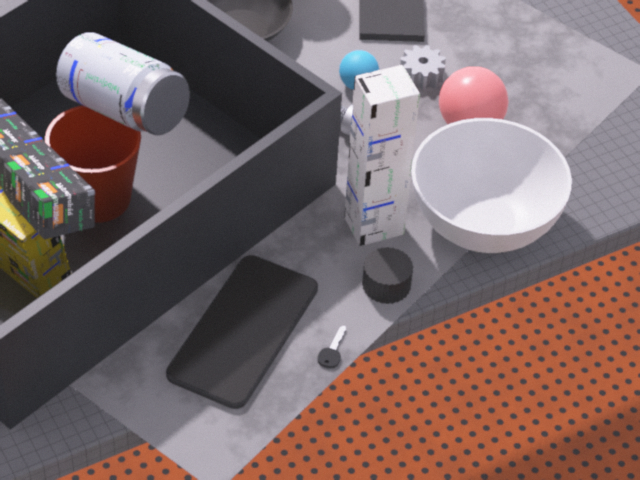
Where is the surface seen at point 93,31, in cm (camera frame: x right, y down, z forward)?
(-22.4, -20.6, 179.4)

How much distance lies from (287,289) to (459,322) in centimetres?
102.0

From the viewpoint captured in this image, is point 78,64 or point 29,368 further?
point 78,64

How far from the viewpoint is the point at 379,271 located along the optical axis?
1611 millimetres

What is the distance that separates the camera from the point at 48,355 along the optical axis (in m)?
1.496

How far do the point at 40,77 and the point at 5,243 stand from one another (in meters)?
0.259

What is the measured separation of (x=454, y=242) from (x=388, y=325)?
9.9 cm

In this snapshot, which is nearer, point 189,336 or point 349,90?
point 189,336

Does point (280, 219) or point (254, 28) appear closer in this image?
point (280, 219)

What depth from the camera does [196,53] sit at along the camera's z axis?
1.745 meters

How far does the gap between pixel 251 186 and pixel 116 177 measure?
12.3 centimetres

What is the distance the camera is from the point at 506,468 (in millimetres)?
2445

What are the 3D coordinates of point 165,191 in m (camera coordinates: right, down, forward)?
(-0.145, -0.045, 1.697)

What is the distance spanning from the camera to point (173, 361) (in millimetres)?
1559

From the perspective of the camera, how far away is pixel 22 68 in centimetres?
174.2

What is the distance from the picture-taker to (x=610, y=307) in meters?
2.639

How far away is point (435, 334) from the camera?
259.2cm

